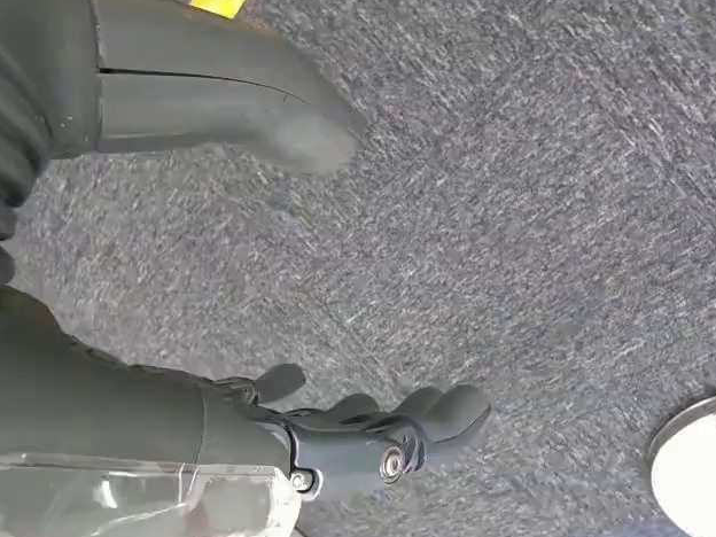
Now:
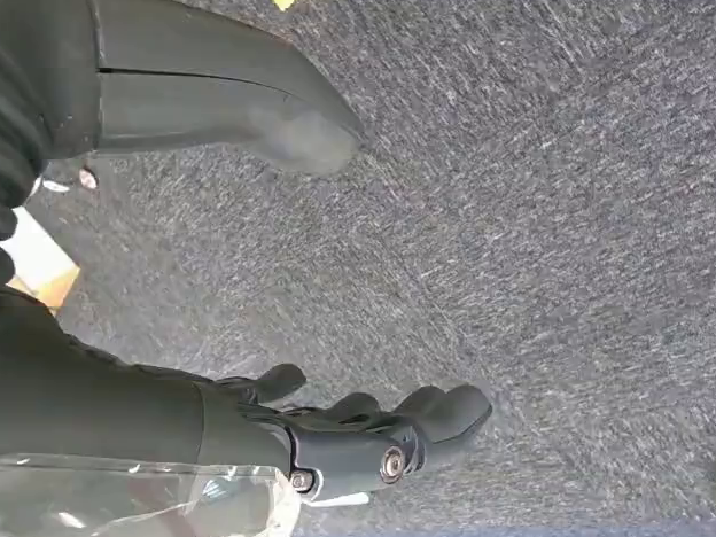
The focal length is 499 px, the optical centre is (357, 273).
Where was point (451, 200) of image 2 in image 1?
[364, 243]
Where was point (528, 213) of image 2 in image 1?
[435, 247]
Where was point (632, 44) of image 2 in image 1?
[495, 88]
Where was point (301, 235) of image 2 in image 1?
[225, 298]
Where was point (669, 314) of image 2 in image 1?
[574, 322]
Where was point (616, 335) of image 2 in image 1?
[534, 350]
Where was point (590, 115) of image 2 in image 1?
[472, 151]
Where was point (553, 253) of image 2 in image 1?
[464, 280]
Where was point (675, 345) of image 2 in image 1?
[586, 351]
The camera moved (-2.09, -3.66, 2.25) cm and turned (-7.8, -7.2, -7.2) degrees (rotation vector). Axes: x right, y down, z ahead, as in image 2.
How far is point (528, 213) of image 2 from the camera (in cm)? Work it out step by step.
Same point in image 1: (435, 247)
Lens distortion: small
Without the rotation = (435, 247) rotated by (7.8, 7.2, 7.2) degrees = (510, 191)
Disparity in y = 191 - 213 = -22 px
Pixels from centre = 191 - 273 = -82 px
Depth = (focal length × move down - pixels from centre × move ahead) / disparity = (499 × (-3.66) - (-82) × 2.25) / (-22) = (-1826.34 - (-184.5)) / (-22) = -1641.84 / (-22) = 74.6 cm
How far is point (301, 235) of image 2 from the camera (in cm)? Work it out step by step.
Same point in image 1: (225, 298)
Lens distortion: small
Without the rotation = (225, 298) rotated by (7.8, 7.2, 7.2) degrees = (292, 218)
Disparity in y = 218 - 235 = -17 px
Pixels from centre = 218 - 273 = -55 px
Depth = (focal length × move down - pixels from centre × move ahead) / disparity = (499 × (-3.66) - (-55) × 2.25) / (-17) = (-1826.34 - (-123.75)) / (-17) = -1702.59 / (-17) = 100.2 cm
